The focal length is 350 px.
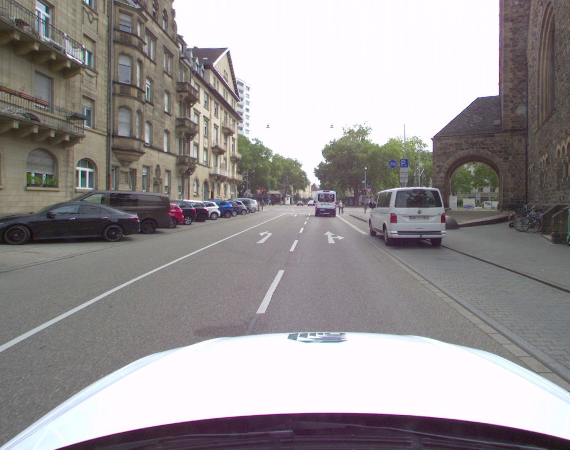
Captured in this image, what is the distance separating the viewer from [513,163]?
26.2m

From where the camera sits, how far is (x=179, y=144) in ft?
119

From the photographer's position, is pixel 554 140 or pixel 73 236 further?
pixel 554 140

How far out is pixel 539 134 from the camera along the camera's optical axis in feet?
68.7

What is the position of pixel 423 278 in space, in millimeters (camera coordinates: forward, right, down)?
(6755, 2702, 1009)

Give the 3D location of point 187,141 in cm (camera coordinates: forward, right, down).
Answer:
(3765, -1012, -879)

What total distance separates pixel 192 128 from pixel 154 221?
22.0 m

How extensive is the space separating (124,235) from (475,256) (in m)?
12.0

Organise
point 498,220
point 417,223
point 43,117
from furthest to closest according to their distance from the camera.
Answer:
1. point 498,220
2. point 43,117
3. point 417,223

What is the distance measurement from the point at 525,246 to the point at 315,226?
1247 centimetres

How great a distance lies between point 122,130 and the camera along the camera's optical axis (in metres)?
24.9

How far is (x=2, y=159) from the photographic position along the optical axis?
1592 centimetres

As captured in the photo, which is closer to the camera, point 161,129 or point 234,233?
point 234,233

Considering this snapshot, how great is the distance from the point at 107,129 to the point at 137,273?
19.3 m

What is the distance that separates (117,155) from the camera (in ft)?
81.3

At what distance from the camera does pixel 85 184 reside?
2232 centimetres

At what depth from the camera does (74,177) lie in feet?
68.4

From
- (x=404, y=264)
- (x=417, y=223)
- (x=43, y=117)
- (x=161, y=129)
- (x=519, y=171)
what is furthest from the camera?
(x=161, y=129)

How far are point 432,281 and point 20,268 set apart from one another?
30.3 ft

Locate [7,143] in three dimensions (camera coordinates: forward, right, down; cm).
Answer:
(1608, -1192, -355)

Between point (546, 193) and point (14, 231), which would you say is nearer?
point (14, 231)

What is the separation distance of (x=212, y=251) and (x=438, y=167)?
24.2 metres

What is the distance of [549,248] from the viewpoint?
956 centimetres
